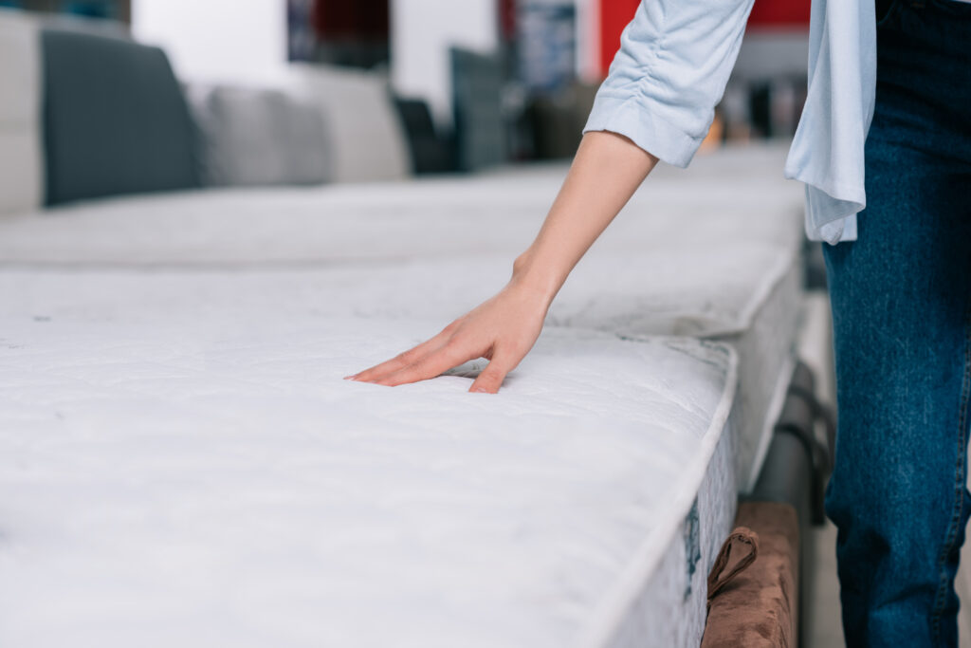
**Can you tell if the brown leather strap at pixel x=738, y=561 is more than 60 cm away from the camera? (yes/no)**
Yes

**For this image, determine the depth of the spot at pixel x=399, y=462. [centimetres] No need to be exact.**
127 cm

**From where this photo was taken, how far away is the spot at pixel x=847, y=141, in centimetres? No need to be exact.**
157 cm

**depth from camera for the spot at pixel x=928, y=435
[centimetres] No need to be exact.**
178 cm

